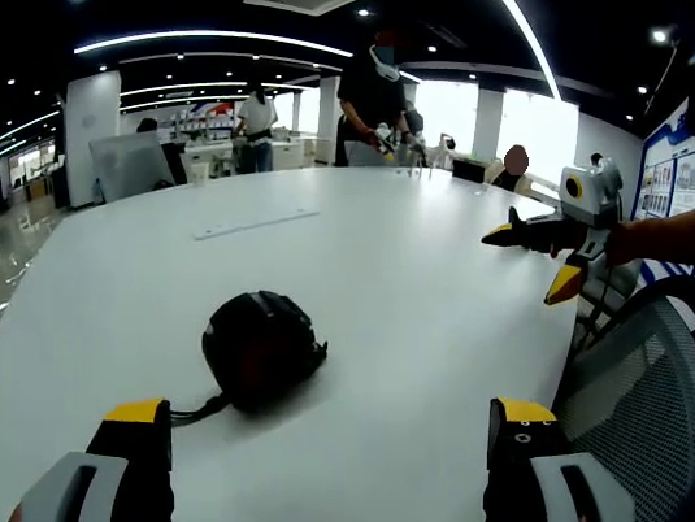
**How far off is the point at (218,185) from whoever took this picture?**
Around 91 centimeters

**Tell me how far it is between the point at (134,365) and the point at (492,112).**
Around 629 centimeters

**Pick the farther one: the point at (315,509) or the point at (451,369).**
The point at (451,369)

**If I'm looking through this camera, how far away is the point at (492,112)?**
Around 452 centimeters

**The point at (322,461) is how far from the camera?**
Around 16 centimeters

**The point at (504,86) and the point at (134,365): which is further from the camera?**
The point at (504,86)

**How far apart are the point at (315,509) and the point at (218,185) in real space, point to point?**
Around 101 centimeters

